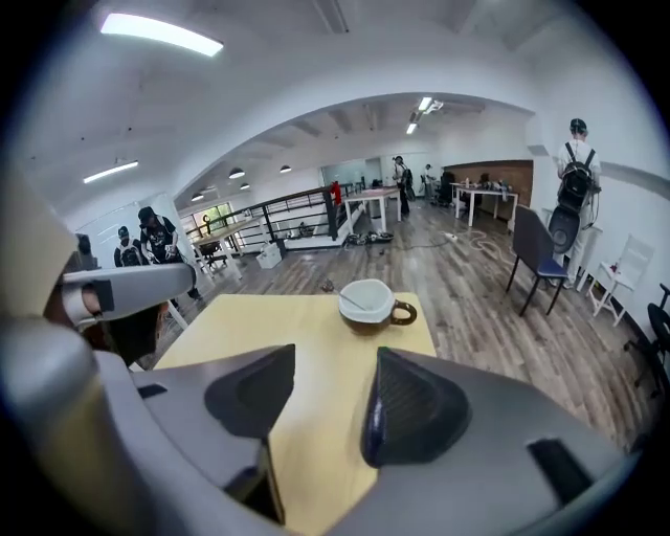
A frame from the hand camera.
[request] So how much further back is the spot at pixel [366, 217] than the spot at pixel [420, 222], then? A rough figure will do. Tell me briefly.
[reply] 1.1m more distance.
[request] What's the camera depth reading for the spot at pixel [225, 146]? A rough figure will do. Tell me briefly.
[reply] Looks like 2.2m.
[request] For this image, determine the depth of the spot at pixel [218, 141]. A rough figure will do. Answer in a sentence.
[reply] That's 2.1m.
[request] What's the range from the camera to the spot at pixel [237, 139]? A rough figure will do. Tell me briefly.
[reply] Around 2.1m.
[request] Estimate depth: the spot at pixel [453, 293]. A rough figure will do. Tell me briefly.
[reply] Roughly 1.3m from the viewpoint.
[request] What is the true 3D distance from the spot at pixel [366, 217] to the spot at pixel [218, 141]? A rough figure will do. Tell me briefly.
[reply] About 4.1m, straight-line.
